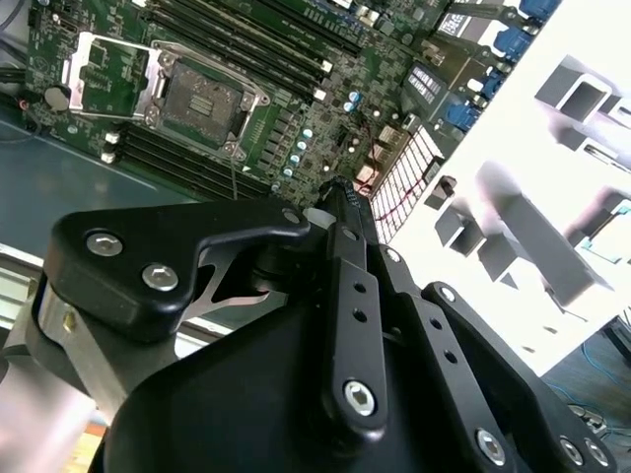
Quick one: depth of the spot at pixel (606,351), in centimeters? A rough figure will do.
163 cm
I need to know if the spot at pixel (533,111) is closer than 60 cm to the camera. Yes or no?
yes
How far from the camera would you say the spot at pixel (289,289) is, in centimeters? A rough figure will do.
12 cm
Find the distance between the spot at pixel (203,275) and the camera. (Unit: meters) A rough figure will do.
0.10 m
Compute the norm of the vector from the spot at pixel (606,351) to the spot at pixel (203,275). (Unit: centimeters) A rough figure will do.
204 cm
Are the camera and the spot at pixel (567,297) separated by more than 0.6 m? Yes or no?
no
